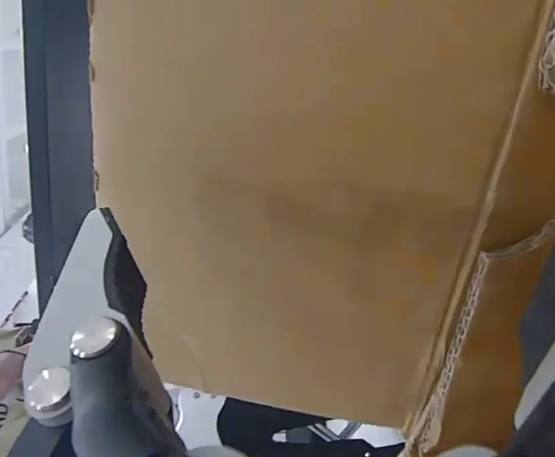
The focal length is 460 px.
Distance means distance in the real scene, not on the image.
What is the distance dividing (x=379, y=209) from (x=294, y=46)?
0.177 ft

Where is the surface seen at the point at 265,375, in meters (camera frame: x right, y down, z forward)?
(-0.004, 0.053, 0.177)

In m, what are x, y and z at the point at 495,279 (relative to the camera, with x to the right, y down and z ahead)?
(0.065, 0.018, 0.135)

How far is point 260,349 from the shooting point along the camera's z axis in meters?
0.17

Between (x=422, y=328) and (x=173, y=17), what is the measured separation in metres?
0.12

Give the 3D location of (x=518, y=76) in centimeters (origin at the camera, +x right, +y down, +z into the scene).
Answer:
(6.4, -4.0, 11.3)

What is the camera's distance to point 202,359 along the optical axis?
178mm

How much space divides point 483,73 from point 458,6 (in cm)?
2.0

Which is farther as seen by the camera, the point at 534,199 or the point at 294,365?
the point at 294,365

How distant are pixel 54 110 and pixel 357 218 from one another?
2.054 feet

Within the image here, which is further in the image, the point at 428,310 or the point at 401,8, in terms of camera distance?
the point at 428,310

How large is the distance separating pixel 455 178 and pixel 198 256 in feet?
0.28

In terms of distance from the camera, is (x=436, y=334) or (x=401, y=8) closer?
(x=401, y=8)

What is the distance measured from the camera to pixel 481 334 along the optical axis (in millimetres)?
145

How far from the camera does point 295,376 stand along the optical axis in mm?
175

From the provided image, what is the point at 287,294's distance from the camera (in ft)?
0.52

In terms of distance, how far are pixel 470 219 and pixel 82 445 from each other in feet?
0.36

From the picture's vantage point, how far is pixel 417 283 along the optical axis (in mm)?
149

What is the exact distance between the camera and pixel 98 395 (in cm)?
7.5

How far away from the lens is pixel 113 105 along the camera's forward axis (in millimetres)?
136

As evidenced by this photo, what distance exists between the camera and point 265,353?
17.2 cm
